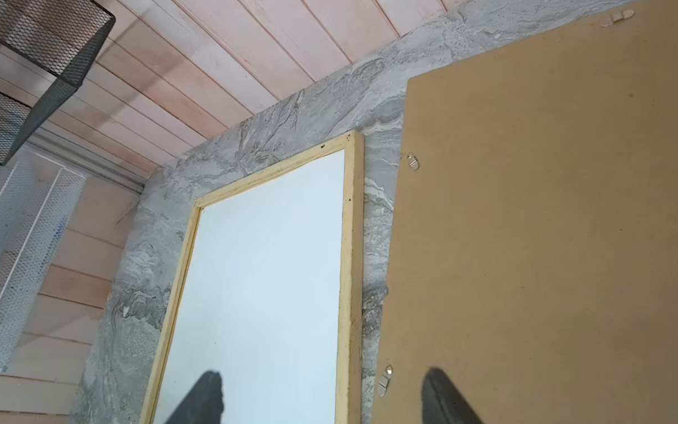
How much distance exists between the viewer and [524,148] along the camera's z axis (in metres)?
0.326

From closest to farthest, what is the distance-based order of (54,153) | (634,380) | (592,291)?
(634,380) < (592,291) < (54,153)

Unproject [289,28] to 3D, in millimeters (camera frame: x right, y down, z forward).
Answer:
(-68, -233, 484)

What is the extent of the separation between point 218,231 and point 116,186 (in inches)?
17.56

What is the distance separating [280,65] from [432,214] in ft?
1.073

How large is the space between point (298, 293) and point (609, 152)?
31.5cm

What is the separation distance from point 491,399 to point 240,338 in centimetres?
29.1

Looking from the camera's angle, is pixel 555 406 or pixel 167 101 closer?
pixel 555 406

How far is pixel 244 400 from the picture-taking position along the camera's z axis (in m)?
0.424

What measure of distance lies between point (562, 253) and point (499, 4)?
265 millimetres

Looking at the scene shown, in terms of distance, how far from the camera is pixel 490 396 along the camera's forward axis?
283 mm

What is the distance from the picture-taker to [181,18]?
48.4 cm

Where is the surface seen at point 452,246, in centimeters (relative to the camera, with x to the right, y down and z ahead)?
(9.8, 2.7, 33.7)

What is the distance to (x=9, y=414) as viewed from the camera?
2.182 ft

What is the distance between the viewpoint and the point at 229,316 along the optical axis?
0.490 metres

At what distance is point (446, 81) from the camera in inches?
15.90

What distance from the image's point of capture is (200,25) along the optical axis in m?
0.493

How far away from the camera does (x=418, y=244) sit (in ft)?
1.174

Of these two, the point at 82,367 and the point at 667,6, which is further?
the point at 82,367

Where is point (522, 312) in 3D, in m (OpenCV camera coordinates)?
(0.133, 0.067, 0.288)

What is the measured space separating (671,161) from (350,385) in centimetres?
28.7

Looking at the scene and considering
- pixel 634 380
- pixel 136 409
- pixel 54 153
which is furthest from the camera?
pixel 54 153
